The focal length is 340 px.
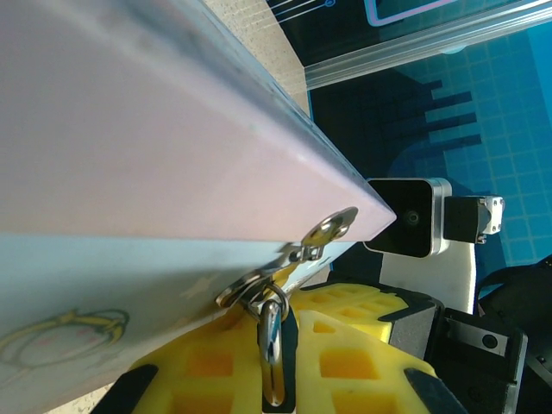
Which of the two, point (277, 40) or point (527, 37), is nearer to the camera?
point (277, 40)

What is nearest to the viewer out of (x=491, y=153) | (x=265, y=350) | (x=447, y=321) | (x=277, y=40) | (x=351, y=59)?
(x=265, y=350)

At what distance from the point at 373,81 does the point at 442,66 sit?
0.134m

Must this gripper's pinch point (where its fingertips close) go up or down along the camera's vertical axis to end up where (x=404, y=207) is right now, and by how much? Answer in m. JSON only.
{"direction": "up", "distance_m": 0.034}

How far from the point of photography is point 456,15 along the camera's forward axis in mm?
614

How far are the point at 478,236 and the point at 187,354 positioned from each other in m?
0.153

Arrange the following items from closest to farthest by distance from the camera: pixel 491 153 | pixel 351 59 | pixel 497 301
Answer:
1. pixel 497 301
2. pixel 491 153
3. pixel 351 59

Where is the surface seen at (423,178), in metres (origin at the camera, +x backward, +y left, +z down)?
(-0.172, -0.076, -0.014)

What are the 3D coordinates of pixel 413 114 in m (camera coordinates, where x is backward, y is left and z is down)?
(-0.667, -0.275, -0.184)

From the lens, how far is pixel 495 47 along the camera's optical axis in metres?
0.627

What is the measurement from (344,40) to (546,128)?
394mm

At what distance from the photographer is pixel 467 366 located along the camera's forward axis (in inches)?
5.79

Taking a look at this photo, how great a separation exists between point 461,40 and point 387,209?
0.683 metres

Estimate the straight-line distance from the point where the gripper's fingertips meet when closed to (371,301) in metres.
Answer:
0.065

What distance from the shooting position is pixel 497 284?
220mm

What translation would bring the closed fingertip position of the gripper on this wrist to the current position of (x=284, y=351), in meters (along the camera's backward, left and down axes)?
(0.024, 0.000, -0.004)

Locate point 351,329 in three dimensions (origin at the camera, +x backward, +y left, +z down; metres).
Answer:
(-0.077, -0.017, 0.028)

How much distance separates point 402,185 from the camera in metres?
0.179

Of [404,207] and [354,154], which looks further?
[354,154]

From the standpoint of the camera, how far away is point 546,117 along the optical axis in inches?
22.97

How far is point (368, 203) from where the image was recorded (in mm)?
95

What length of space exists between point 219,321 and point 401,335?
78mm

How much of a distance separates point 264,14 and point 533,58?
49.8cm

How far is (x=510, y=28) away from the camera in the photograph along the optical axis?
608 mm

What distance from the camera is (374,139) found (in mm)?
688

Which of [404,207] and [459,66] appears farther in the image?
[459,66]

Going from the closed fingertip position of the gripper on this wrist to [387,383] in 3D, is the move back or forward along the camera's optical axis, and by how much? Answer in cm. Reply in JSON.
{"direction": "back", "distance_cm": 3.6}
